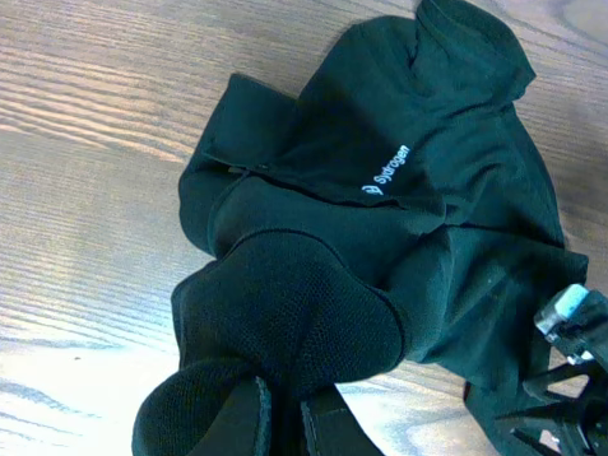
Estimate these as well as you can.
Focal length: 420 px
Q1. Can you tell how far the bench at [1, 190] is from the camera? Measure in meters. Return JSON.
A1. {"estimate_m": 0.374}

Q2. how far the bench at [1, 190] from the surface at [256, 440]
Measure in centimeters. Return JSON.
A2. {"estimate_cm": 42.4}

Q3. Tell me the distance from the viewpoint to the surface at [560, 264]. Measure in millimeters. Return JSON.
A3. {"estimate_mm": 402}

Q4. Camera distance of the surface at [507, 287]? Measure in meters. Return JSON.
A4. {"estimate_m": 0.393}

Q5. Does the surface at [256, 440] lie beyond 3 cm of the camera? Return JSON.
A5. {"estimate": true}

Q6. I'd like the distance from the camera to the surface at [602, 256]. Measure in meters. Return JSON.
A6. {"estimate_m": 0.441}

